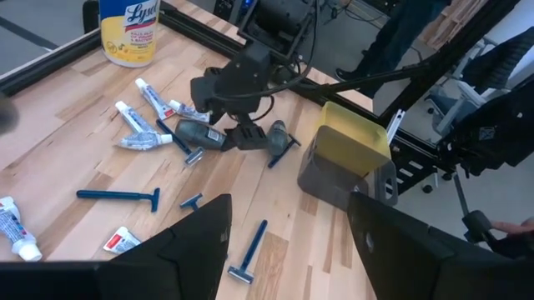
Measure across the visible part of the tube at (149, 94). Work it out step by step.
Real size: about 10.2 cm
Edges: (136, 79), (168, 116)
Apparent size = sqrt((168 - 136)^2 + (116 - 79)^2) = 49 px
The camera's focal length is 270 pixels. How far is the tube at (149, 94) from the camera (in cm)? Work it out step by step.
Depth = focal length * real size / apparent size = 270 * 10.2 / 49 = 56.2 cm
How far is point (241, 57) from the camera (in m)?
0.326
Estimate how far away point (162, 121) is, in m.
0.537
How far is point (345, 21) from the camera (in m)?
3.579
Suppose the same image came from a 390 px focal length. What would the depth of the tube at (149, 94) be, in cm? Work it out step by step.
Depth = focal length * real size / apparent size = 390 * 10.2 / 49 = 81.2 cm
